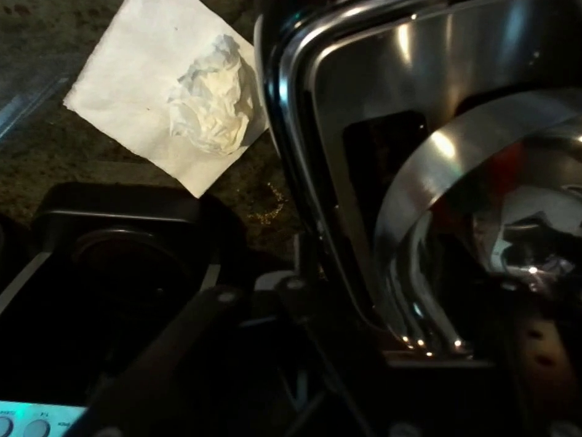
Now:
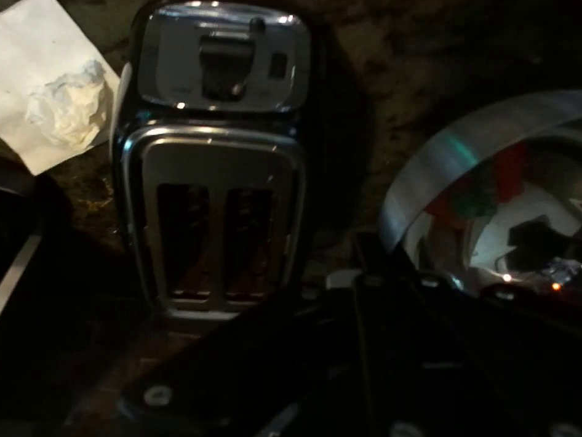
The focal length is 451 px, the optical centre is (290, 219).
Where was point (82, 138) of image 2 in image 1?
[233, 137]
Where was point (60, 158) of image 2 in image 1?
[218, 171]
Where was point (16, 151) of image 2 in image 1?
[174, 176]
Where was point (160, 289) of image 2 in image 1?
[373, 295]
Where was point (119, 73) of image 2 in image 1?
[254, 41]
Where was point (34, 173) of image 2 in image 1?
[196, 196]
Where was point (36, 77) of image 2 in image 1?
[170, 79]
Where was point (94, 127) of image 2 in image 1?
[243, 118]
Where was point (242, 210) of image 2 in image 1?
hidden
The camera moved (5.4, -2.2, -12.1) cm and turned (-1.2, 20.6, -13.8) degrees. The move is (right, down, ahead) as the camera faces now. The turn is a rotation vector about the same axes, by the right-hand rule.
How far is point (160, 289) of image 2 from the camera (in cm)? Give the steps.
In image 1: (373, 295)
Lens distortion: small
With the camera's turn undone = (373, 295) rotated by (1.2, -20.6, 13.8) degrees = (191, 284)
Shift in x = 191 - 160 = 31 px
Pixels from centre = 191 - 290 = -99 px
Depth = (focal length * move right - pixels from centre * move ahead) / shift = (451 * 5.4 - (-99) * (-12.1)) / 31 = (2435.4 - 1197.9) / 31 = 1237.5 / 31 = 39.9 cm
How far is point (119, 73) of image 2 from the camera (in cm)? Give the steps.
In image 1: (254, 41)
Lens distortion: small
With the camera's turn undone = (254, 41) rotated by (1.2, -20.6, 13.8) degrees = (130, -9)
Shift in y = -9 - 73 = -82 px
Pixels from centre = -9 - 219 = -228 px
Depth = (focal length * move down - pixels from centre * move ahead) / shift = (451 * (-2.2) - (-228) * (-12.1)) / (-82) = (-992.2 - 2758.8) / (-82) = -3751 / (-82) = 45.7 cm
